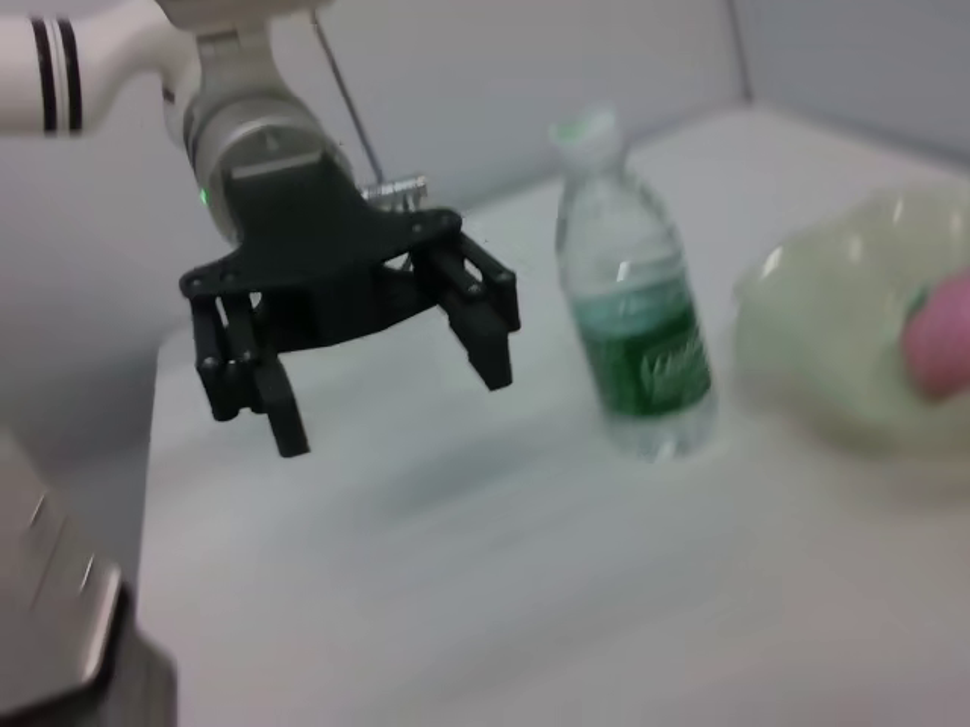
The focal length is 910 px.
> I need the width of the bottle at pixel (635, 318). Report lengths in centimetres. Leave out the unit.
5.8
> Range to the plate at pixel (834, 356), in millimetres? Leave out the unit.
489
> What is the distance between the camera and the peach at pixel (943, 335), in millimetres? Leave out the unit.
414
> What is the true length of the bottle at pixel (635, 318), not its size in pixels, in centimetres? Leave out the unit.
17.7
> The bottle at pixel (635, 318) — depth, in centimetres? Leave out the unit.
42.5
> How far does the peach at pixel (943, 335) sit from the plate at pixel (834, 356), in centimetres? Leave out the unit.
7.8
